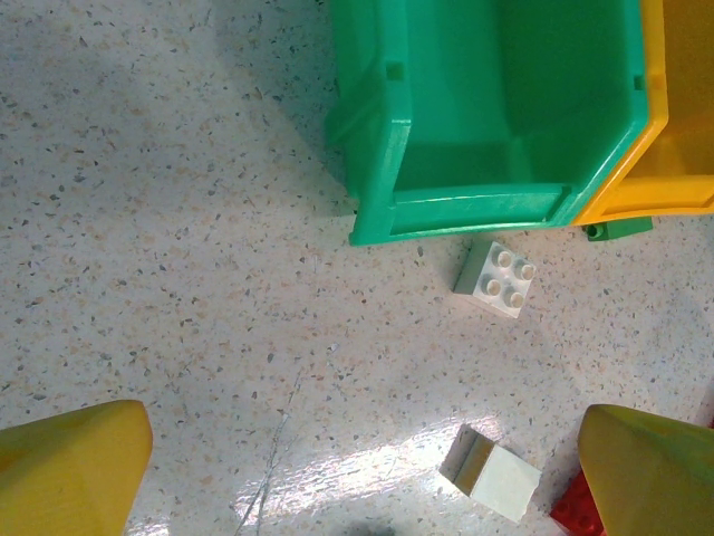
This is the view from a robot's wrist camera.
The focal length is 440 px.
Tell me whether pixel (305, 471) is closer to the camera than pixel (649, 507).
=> no
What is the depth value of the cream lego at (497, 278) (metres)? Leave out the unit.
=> 0.229
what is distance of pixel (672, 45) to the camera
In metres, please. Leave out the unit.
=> 0.272
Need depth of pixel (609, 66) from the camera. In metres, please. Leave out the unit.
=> 0.186
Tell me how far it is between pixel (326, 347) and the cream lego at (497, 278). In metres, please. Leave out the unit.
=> 0.096
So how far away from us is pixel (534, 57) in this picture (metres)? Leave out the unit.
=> 0.225
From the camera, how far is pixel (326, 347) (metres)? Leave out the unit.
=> 0.217
